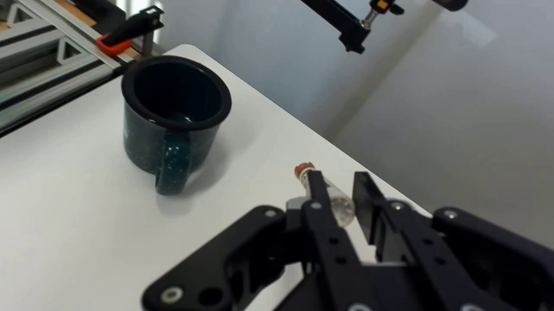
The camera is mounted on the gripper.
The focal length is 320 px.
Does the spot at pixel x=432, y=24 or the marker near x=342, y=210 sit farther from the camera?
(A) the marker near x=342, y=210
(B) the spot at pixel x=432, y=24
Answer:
B
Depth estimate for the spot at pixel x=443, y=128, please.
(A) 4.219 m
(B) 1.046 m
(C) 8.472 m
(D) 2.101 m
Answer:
B
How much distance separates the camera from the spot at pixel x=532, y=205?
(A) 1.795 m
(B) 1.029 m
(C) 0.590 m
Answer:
B
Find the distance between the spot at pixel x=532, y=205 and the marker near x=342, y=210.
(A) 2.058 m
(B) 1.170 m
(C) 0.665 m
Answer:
B
